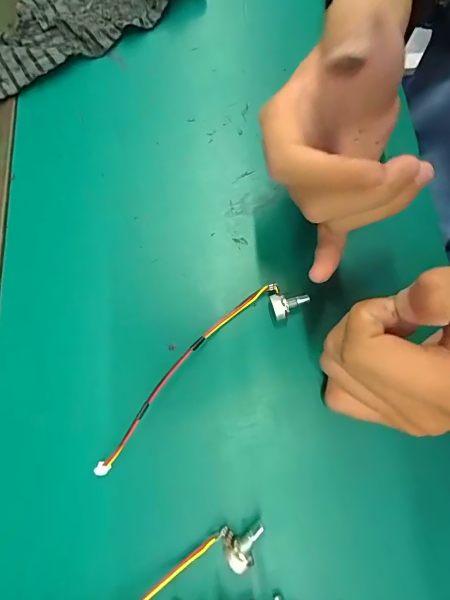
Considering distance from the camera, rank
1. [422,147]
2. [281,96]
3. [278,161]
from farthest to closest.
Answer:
[422,147]
[281,96]
[278,161]

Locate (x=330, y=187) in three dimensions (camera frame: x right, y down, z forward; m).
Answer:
(0.048, -0.053, 0.177)

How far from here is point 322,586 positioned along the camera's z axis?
9.24 inches

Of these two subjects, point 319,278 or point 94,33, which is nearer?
point 319,278

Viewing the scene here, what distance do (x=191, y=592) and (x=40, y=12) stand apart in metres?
0.42

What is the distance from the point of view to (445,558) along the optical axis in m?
0.24

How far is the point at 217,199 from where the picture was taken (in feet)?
0.91

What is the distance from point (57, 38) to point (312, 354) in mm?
315

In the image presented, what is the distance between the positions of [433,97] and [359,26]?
8.0 centimetres

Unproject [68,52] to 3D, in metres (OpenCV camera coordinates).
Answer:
(-0.126, -0.200, 0.289)

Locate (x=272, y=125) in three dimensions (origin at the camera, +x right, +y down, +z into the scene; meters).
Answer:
(0.022, -0.086, 0.183)

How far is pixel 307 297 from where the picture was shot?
25.1 centimetres

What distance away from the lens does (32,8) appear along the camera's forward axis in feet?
0.95

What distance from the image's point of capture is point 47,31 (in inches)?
11.51

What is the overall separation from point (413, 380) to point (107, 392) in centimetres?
19.6

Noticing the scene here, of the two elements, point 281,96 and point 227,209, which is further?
point 227,209

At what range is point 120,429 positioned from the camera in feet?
0.89

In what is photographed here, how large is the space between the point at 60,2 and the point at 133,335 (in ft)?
0.92

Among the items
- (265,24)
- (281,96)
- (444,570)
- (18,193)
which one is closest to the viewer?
(281,96)

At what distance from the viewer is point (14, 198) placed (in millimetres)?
275

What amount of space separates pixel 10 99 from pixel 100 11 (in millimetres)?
104

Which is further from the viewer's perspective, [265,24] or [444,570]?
[265,24]

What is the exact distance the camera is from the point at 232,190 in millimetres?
277
